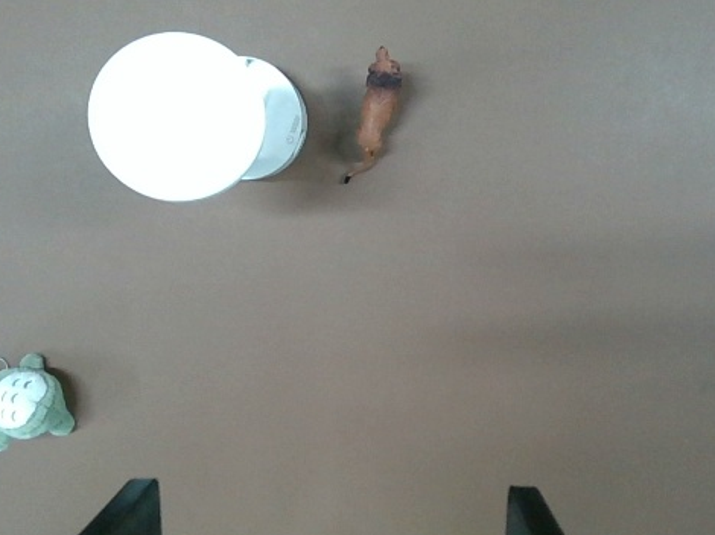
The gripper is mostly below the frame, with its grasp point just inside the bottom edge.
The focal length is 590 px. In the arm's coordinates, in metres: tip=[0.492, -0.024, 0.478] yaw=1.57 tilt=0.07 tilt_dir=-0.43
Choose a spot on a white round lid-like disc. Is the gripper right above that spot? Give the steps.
White round lid-like disc: pixel (175, 104)
Spot straight below the gripper: (374, 287)
Error right in the image ≈ -0.123 m
Error up in the image ≈ 0.157 m
Image right, in the arm's axes = (cos(yaw), sin(yaw)) = (cos(1.57), sin(1.57)) = (0.001, 1.000)
Image up, in the arm's axes = (-sin(yaw), cos(yaw)) = (-1.000, 0.001)
Move = error right × image right + error up × image up = -0.123 × (0.001, 1.000) + 0.157 × (-1.000, 0.001) = (-0.157, -0.123) m
Target = tip + move = (0.492, -0.024) + (-0.157, -0.123) = (0.335, -0.147) m
Distance to move = √((-0.157)² + (-0.123)²) = 0.199 m
Lined up (within 0.02 m)? 0.199 ≥ 0.02, so no
